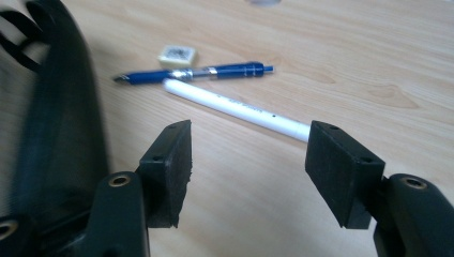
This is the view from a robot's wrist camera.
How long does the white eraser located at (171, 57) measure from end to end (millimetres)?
34
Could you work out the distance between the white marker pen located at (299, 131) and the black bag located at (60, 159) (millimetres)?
152
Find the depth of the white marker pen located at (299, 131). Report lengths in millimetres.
178
